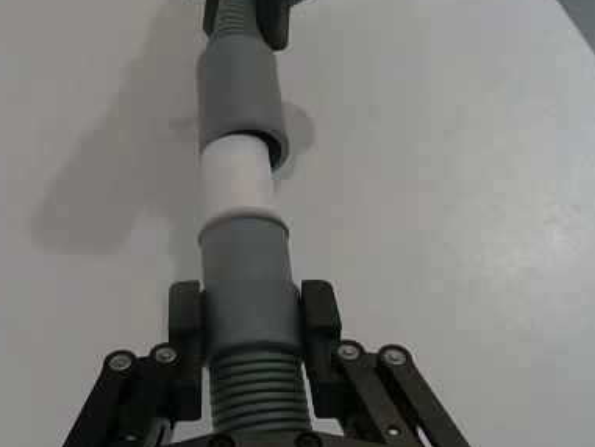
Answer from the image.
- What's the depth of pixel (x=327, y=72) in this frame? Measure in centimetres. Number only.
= 35.3
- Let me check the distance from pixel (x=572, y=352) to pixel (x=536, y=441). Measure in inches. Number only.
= 1.7
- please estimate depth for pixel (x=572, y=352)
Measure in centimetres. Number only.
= 26.7
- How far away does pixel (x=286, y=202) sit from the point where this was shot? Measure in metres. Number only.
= 0.310
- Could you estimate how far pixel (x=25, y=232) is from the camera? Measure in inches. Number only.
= 12.1
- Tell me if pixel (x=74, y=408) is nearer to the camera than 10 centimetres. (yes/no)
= no
